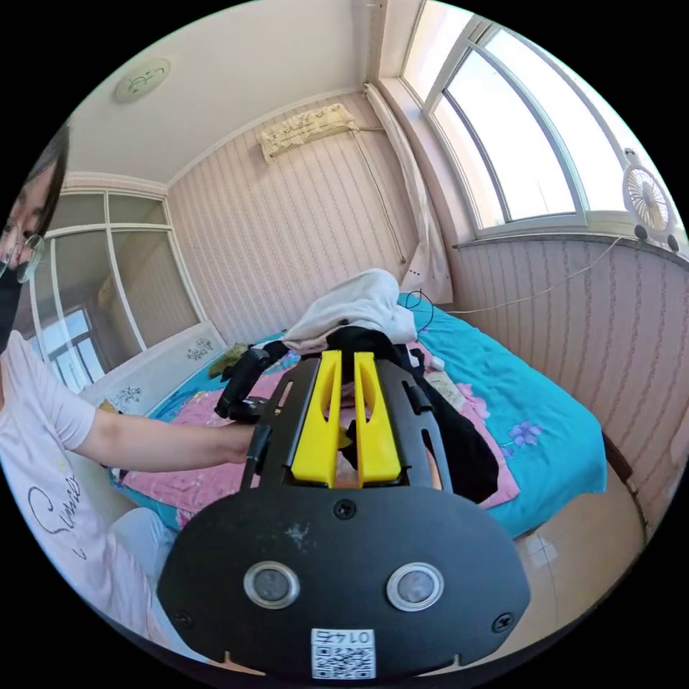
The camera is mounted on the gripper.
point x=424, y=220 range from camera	160.1 centimeters
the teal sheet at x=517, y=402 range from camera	42.4 centimeters
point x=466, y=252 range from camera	151.4 centimeters
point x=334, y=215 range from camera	183.4 centimeters
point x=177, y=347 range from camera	173.7 centimeters
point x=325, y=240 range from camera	195.6 centimeters
